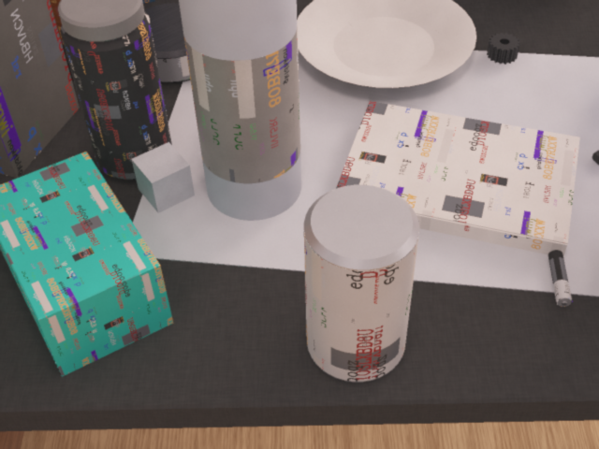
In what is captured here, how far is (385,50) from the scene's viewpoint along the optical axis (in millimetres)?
779

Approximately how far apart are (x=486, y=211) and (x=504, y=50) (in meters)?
0.207

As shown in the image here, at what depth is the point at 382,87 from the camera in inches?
29.45

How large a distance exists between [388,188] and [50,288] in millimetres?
264

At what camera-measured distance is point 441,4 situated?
2.643 feet

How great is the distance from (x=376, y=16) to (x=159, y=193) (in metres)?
0.314

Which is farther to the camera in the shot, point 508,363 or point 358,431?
point 358,431

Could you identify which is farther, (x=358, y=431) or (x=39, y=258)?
(x=358, y=431)

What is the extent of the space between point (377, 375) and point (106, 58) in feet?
0.937

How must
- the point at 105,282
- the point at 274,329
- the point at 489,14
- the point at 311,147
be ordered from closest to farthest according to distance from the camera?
the point at 105,282, the point at 274,329, the point at 311,147, the point at 489,14

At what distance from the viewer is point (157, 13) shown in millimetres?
774

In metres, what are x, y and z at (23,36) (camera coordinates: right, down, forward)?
(-0.212, -0.145, 0.640)

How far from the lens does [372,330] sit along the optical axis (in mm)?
497

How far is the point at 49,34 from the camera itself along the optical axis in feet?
2.195

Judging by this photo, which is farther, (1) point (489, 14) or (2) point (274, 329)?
(1) point (489, 14)

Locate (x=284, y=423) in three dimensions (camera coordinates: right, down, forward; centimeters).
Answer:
(-1.0, 13.1, 55.0)

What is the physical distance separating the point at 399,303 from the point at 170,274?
193 mm

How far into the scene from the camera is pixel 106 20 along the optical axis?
0.567 m

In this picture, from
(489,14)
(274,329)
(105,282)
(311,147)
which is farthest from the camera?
(489,14)

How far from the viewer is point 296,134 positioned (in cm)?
60.8

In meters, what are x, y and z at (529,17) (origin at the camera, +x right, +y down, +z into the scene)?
(0.226, -0.204, 0.819)

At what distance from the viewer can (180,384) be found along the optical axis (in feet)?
1.787

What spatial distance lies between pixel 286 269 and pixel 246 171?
0.253 feet
